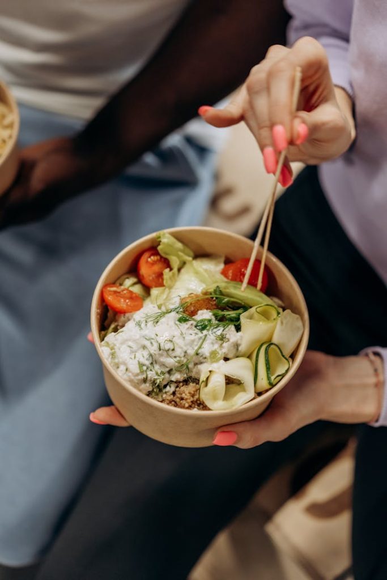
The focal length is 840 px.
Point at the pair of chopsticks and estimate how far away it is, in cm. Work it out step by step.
Pixel: (271, 200)
Endpoints: (245, 289), (298, 67)
Span in pixels = sqrt((298 - 245)^2 + (289 - 67)^2) = 228 px
Physical span: about 15.0 cm
Distance from the camera = focal length * physical span / span in pixels = 840 * 15.0 / 228 = 55.3 cm
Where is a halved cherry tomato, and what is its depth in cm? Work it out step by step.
Pixel: (241, 271)
Endpoints: (224, 267), (268, 278)
Span in pixels = sqrt((268 - 224)^2 + (278 - 267)^2) = 45 px
Physical span: about 3.3 cm
Distance from the camera = focal length * physical span / span in pixels = 840 * 3.3 / 45 = 61.6 cm
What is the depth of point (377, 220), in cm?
66.6
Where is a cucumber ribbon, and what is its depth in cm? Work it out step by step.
Pixel: (228, 389)
Endpoints: (201, 400), (252, 367)
Span in pixels = sqrt((252 - 201)^2 + (400 - 367)^2) = 61 px
Physical span: about 4.0 cm
Distance from the camera = focal length * physical span / span in pixels = 840 * 4.0 / 61 = 55.1 cm
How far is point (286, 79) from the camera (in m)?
0.523
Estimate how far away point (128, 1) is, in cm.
77.0
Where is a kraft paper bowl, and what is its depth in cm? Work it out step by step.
Pixel: (182, 418)
Endpoints: (157, 439), (234, 234)
Span in pixels = sqrt((234 - 157)^2 + (439 - 234)^2) = 219 px
Physical span: about 15.4 cm
Distance from the camera = focal length * physical span / span in pixels = 840 * 15.4 / 219 = 59.1 cm
